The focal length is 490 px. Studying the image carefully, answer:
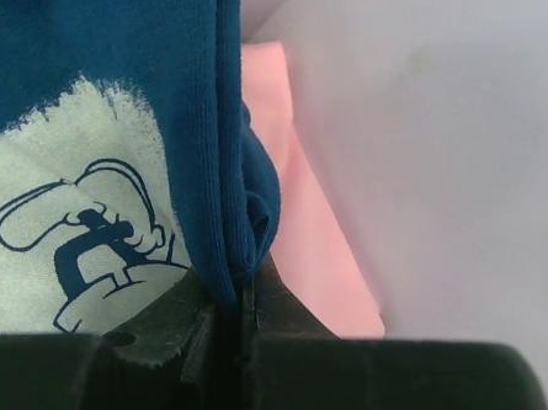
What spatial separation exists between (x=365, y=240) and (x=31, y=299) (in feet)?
0.52

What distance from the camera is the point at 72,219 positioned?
0.16 m

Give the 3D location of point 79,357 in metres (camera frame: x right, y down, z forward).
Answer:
(-0.013, 0.010, 0.033)

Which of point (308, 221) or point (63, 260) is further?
point (308, 221)

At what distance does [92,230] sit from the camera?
159 millimetres

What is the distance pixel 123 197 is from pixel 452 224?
13.4cm

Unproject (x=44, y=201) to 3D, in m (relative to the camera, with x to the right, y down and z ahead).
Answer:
(-0.076, -0.001, 0.157)

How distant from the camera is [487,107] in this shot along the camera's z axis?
178mm

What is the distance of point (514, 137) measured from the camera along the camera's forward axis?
0.571 ft

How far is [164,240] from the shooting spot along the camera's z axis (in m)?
0.16

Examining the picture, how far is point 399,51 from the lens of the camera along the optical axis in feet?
0.66

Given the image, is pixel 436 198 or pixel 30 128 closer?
pixel 30 128

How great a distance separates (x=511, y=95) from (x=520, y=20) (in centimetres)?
2.5

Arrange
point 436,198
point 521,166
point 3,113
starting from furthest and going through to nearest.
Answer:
point 436,198 > point 521,166 > point 3,113

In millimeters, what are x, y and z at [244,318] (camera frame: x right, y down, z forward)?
(-5, 20, 87)

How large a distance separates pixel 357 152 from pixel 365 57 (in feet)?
0.15

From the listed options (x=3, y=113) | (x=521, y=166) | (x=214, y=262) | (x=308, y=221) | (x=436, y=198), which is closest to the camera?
(x=214, y=262)

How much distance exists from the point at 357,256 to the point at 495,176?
0.09m

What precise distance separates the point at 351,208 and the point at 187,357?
0.19m

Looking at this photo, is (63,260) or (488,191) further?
(488,191)

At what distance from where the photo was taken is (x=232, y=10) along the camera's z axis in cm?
10.2

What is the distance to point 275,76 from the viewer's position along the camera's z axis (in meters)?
0.25

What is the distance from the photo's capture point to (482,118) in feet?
0.59
